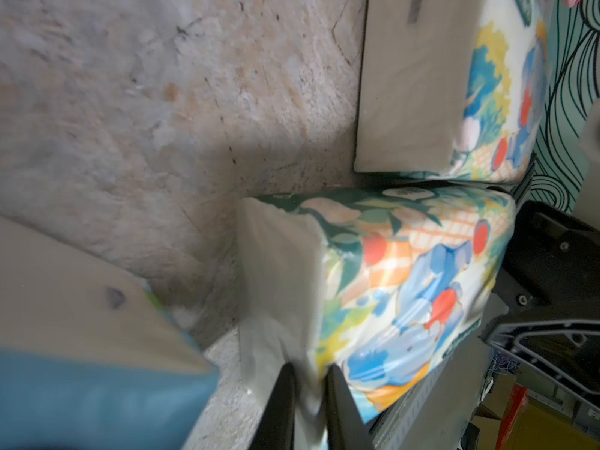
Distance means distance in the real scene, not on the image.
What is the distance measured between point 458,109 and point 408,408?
0.28 m

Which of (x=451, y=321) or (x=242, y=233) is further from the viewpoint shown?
(x=451, y=321)

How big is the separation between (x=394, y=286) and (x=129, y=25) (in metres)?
0.11

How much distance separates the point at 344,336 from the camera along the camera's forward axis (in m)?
0.08

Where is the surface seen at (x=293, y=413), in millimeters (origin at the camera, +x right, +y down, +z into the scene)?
(-2, 52, 73)

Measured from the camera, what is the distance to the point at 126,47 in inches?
2.86

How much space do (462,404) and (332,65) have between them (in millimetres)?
593

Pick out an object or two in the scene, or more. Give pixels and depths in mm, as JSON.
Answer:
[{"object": "elephant-print tissue pack", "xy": [399, 281], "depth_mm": 88}]

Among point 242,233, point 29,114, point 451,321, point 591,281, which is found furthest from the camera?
point 591,281

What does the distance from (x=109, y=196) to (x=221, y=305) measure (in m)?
0.05

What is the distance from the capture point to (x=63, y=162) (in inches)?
2.72

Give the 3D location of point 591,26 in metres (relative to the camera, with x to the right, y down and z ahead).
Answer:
(0.456, -0.290, 0.386)

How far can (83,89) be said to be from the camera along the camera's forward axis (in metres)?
0.07

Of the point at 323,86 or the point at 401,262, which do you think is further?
the point at 323,86

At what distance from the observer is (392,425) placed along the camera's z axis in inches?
9.47

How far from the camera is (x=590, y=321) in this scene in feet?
0.39

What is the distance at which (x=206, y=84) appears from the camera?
87 mm

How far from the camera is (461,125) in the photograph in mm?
97
